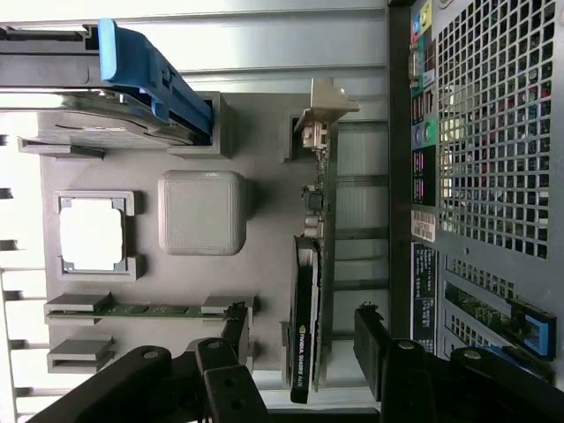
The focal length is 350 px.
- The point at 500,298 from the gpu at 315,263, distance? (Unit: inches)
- About 3.4 in.
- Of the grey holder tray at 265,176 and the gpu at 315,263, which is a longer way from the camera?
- The grey holder tray.
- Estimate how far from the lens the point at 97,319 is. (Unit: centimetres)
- About 24.0 cm.
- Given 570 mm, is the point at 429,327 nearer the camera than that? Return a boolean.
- True
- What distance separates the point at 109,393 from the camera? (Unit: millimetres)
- About 80 mm.
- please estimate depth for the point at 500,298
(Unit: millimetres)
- About 149 mm.
